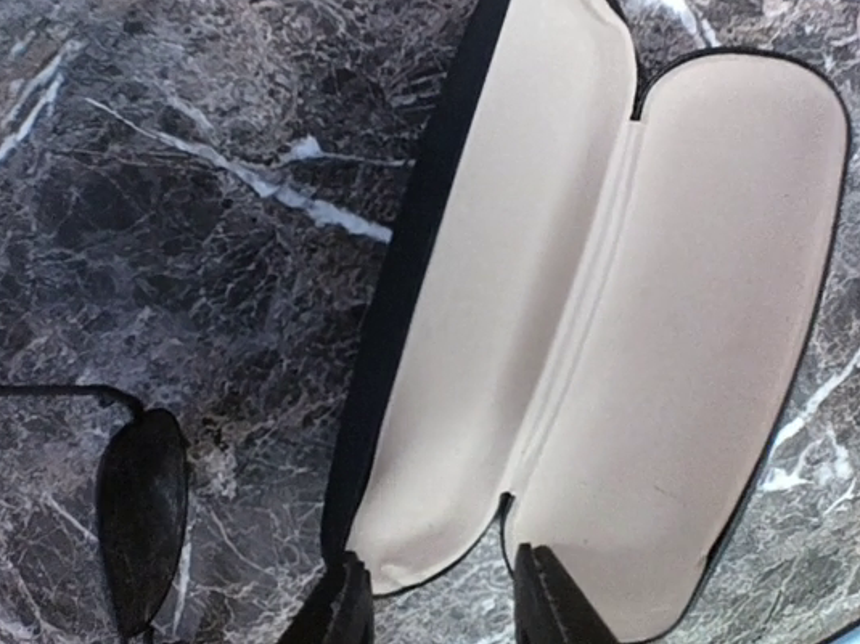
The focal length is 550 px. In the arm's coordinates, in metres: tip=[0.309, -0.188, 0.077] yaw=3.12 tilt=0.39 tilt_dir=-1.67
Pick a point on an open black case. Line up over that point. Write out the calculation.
Open black case: pixel (621, 326)
Going straight down, the gripper lands at: (438, 484)
Offset right in the image ≈ 0.048 m
Offset up in the image ≈ 0.039 m
Image right, in the arm's axes = (cos(yaw), sin(yaw)) = (cos(3.12), sin(3.12)) = (-1.000, 0.022)
Image up, in the arm's axes = (-sin(yaw), cos(yaw)) = (-0.022, -1.000)
Move = offset right × image right + offset up × image up = 0.048 × (-1.000, 0.022) + 0.039 × (-0.022, -1.000) = (-0.049, -0.038) m
Goal = tip + move = (0.309, -0.188) + (-0.049, -0.038) = (0.260, -0.226) m
Length of the move = √((-0.049)² + (-0.038)²) = 0.062 m
Lined up already (within 0.02 m)? 0.062 ≥ 0.02, so no
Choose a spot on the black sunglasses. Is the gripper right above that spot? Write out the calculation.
Black sunglasses: pixel (140, 511)
Going straight down, the gripper lands at: (438, 484)
Offset right in the image ≈ -0.077 m
Offset up in the image ≈ -0.005 m
Image right, in the arm's axes = (cos(yaw), sin(yaw)) = (cos(3.12), sin(3.12)) = (-1.000, 0.022)
Image up, in the arm's axes = (-sin(yaw), cos(yaw)) = (-0.022, -1.000)
Move = offset right × image right + offset up × image up = -0.077 × (-1.000, 0.022) + (-0.005) × (-0.022, -1.000) = (0.077, 0.003) m
Goal = tip + move = (0.309, -0.188) + (0.077, 0.003) = (0.386, -0.185) m
Length of the move = √(0.077² + 0.003²) = 0.077 m
Lined up (within 0.02 m)? 0.077 ≥ 0.02, so no
